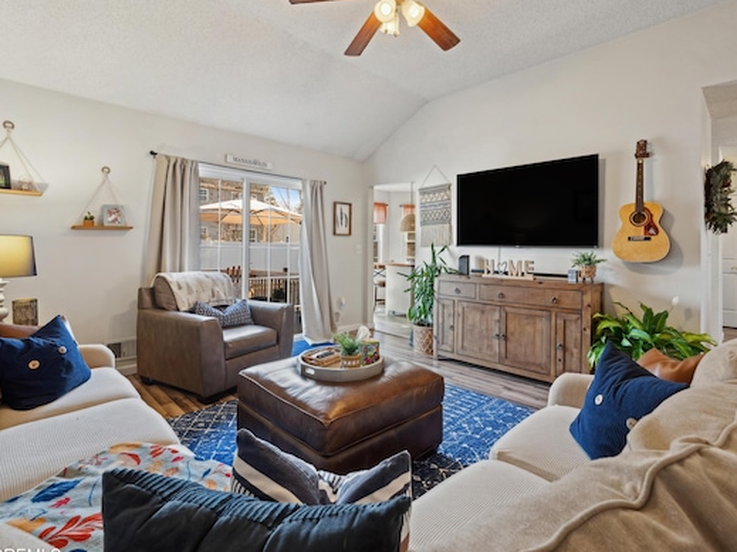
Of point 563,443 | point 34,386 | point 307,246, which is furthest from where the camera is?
point 307,246

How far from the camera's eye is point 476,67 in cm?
384

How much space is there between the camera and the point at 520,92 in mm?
3876

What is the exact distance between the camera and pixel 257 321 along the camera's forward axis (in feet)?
11.9

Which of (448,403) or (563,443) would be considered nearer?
(563,443)

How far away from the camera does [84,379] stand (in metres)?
2.01

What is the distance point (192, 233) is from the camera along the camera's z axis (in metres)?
3.97

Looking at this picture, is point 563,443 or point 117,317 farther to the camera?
point 117,317

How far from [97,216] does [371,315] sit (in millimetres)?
3468

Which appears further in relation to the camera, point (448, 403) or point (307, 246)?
point (307, 246)

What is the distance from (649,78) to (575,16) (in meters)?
0.81

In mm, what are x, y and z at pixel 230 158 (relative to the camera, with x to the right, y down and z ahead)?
(-1488, -1274, 4248)

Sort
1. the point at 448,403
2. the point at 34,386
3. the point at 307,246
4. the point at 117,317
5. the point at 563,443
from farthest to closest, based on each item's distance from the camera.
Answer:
the point at 307,246 → the point at 117,317 → the point at 448,403 → the point at 34,386 → the point at 563,443

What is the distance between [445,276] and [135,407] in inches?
119

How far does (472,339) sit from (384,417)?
2137 millimetres

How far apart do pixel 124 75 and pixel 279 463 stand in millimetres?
3698

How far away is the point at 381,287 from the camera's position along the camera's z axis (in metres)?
7.78

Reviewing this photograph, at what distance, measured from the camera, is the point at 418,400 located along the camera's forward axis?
6.67 ft

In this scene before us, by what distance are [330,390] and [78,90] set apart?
334 cm

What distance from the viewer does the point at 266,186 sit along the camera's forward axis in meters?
4.75

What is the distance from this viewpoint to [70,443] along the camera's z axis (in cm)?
142

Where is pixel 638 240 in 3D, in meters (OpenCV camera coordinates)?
(2.22, -0.29, 3.16)

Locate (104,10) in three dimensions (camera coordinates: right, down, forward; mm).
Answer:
(-1831, -1842, 2745)
